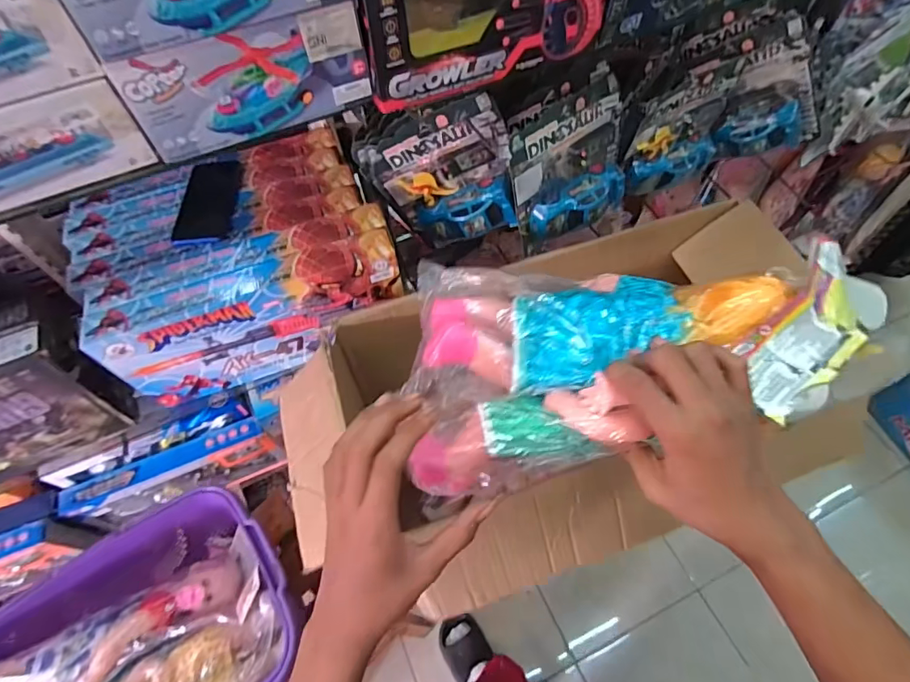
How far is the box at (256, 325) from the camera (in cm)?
72.3
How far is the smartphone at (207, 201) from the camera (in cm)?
73.0
